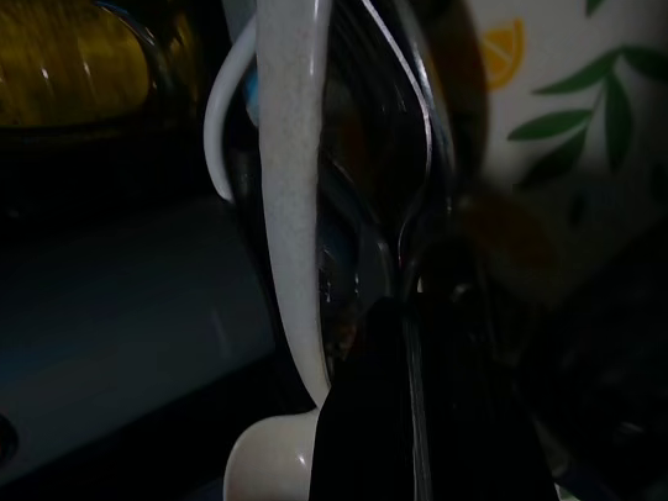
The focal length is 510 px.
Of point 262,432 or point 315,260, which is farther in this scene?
point 262,432

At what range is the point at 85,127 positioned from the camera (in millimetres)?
297

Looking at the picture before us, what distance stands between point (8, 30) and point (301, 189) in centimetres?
25.1

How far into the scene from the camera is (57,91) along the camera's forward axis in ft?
0.911

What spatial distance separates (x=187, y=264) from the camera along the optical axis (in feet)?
0.878

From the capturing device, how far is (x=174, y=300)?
0.878ft

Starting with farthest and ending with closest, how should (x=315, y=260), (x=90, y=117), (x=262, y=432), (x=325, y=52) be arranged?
(x=90, y=117) → (x=262, y=432) → (x=315, y=260) → (x=325, y=52)

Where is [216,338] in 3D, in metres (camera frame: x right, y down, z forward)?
(-0.065, 0.049, 0.282)

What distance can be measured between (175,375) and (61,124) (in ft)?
0.513

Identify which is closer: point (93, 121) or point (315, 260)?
point (315, 260)

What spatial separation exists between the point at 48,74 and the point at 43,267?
10.6 centimetres

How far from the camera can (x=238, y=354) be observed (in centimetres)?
29.0

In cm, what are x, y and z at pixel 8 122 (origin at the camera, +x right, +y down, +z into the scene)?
(-17.6, -6.9, 27.6)

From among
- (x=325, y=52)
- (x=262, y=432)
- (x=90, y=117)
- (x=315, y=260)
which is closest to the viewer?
(x=325, y=52)

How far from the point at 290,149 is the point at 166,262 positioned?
0.198 meters

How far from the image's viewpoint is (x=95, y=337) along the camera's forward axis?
251 millimetres

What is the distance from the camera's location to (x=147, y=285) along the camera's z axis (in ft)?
0.857

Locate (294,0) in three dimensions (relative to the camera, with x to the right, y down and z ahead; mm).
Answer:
(-6, -35, 70)

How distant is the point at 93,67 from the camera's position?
0.279 metres

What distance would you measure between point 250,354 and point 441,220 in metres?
0.213

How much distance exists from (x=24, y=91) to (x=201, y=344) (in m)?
0.165

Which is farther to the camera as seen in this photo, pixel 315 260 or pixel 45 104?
pixel 45 104

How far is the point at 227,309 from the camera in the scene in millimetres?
279
